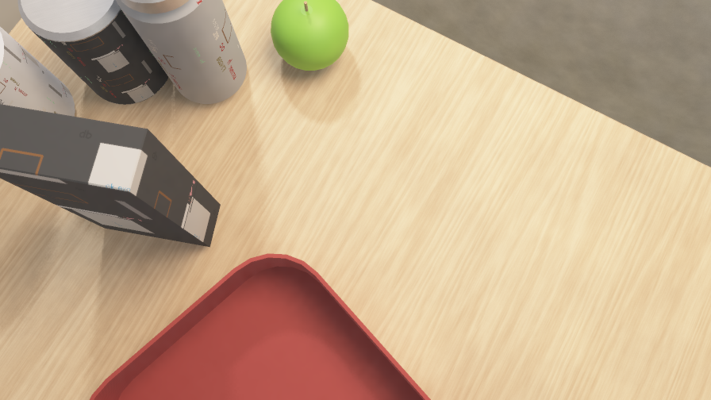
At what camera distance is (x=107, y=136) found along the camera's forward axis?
0.995ft

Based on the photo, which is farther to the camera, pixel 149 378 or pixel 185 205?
pixel 149 378

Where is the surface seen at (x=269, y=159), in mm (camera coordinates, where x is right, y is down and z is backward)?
(-71, -34, -474)

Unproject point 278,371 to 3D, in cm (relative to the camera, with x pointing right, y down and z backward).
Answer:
(-5.8, 12.8, -42.8)

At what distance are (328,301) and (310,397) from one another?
0.071m

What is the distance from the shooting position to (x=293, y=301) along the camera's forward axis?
1.446 ft

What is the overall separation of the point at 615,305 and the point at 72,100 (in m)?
0.470

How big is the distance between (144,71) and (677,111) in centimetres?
63.0

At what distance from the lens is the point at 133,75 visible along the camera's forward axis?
1.468 feet

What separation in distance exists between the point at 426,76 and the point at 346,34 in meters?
0.080

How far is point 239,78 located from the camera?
1.553ft

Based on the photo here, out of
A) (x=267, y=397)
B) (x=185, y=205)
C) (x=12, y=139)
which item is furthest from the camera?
(x=267, y=397)

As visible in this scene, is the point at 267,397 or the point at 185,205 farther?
the point at 267,397

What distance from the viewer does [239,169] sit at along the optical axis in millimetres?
472

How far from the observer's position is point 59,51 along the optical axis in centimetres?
40.2

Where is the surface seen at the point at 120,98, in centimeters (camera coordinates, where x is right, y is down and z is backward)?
(-19.4, -8.4, -47.2)

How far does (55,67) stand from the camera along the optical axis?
0.497m

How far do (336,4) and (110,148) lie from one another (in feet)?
0.755

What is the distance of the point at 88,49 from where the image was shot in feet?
1.304

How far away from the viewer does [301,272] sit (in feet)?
1.465

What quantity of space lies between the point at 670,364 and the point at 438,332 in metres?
0.175

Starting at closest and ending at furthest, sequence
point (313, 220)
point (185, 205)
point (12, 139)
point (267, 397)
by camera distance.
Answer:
point (12, 139), point (185, 205), point (267, 397), point (313, 220)
